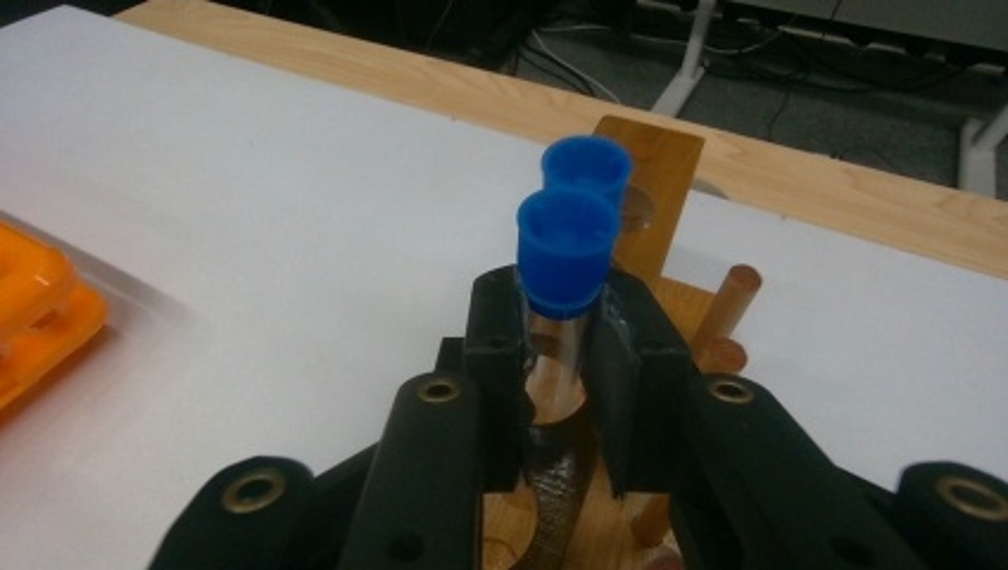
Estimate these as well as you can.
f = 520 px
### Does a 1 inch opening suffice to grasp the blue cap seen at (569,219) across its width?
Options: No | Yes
Yes

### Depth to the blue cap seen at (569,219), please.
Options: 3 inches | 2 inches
3 inches

